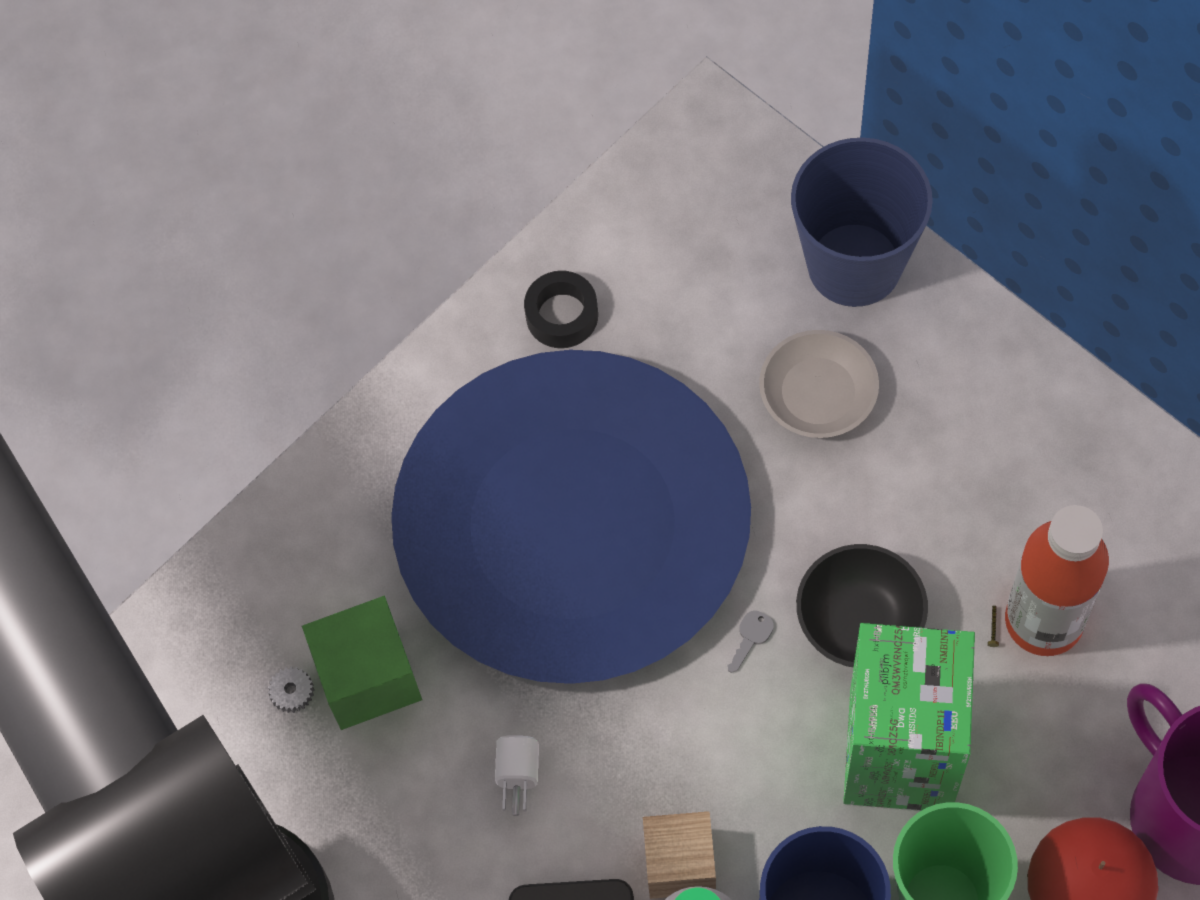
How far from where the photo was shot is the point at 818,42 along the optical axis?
275.1 centimetres

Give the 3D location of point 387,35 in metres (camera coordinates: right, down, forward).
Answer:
(-0.241, -0.470, 2.781)

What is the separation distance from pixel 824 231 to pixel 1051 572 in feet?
1.103

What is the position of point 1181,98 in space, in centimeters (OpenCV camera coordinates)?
(41.0, -24.8, 172.9)

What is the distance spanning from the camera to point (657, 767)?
60.29 inches

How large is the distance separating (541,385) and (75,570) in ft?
1.873

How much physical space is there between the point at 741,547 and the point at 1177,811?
0.325 m

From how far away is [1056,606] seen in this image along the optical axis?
146.7 centimetres

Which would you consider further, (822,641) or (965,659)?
(822,641)

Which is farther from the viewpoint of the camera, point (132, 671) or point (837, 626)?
point (837, 626)

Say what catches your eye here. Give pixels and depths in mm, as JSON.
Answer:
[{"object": "plug", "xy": [516, 767], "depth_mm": 1508}, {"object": "bottle", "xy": [1057, 582], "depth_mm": 1444}]

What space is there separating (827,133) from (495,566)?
4.057 ft

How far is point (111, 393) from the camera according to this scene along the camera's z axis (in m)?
2.615

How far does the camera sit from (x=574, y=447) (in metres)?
1.617

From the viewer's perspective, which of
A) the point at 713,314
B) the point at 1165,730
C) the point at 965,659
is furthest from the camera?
the point at 713,314

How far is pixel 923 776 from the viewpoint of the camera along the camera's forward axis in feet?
4.739

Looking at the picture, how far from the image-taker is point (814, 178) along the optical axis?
161.3 centimetres

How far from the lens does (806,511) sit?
159.6 cm
